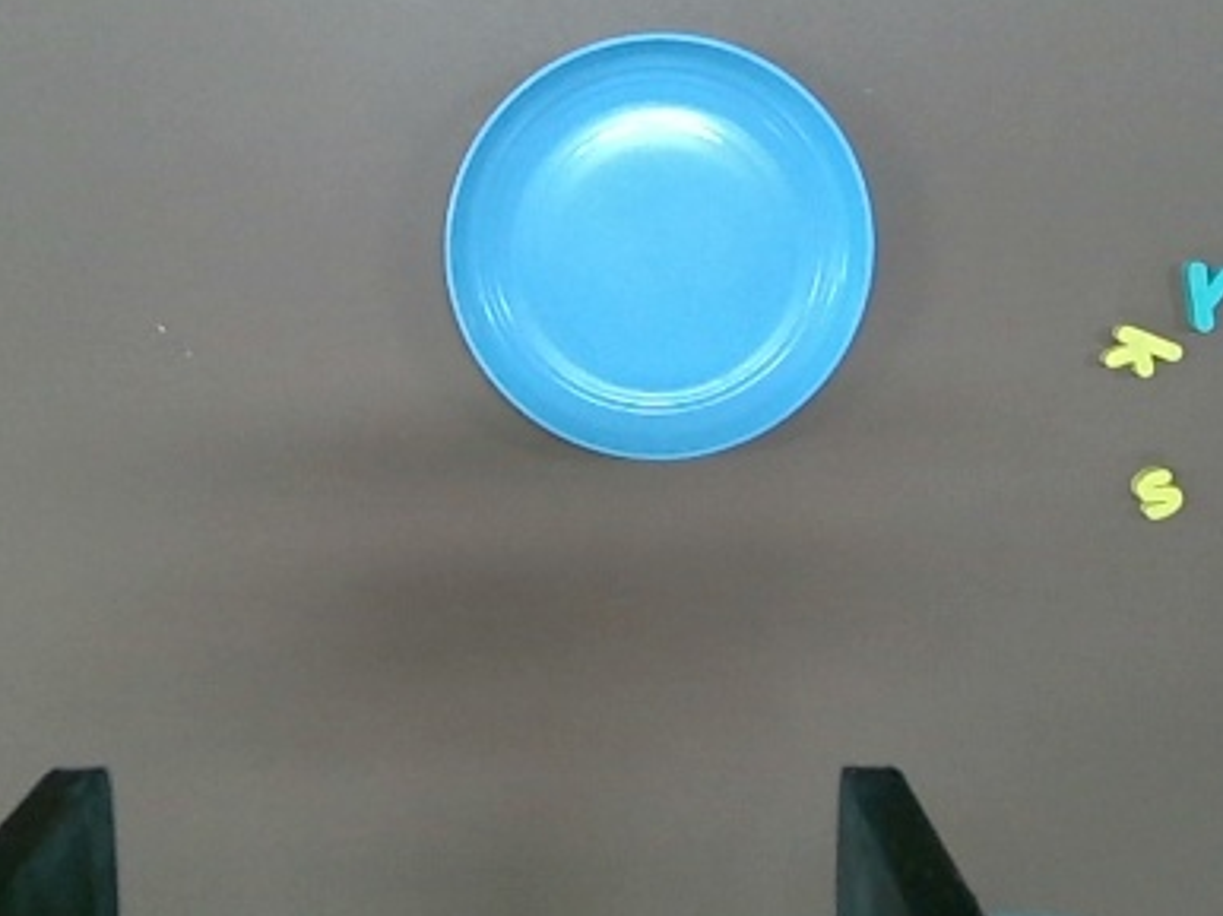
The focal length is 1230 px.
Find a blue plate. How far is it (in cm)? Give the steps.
Location: (657, 207)
Opposite edges: (448, 247), (872, 247)
Size in the image = 872 - 448 = 424 px
Actual size ≈ 19.6 cm
Depth = focal length * actual size / size in the image = 1230 * 19.6 / 424 = 56.9 cm
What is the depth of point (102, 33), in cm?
57.8
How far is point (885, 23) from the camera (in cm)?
57.5
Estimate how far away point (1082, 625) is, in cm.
61.9
